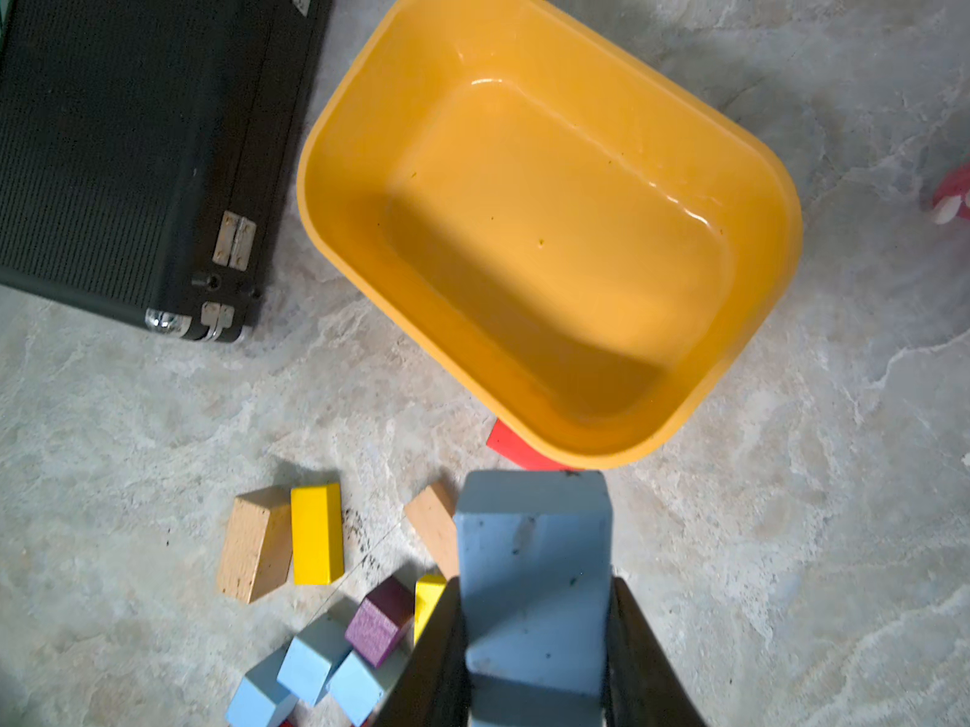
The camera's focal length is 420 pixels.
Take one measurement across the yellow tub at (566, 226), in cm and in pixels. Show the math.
True size ≈ 24.3 cm
Edges: (344, 79), (735, 358)
Size in the image = √((735 - 344)² + (358 - 79)²) = 480 px
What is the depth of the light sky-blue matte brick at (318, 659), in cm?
26.9
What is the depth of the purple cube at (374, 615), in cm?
24.9
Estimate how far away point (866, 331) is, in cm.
22.8
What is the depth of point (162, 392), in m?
0.326
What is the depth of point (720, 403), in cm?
24.1
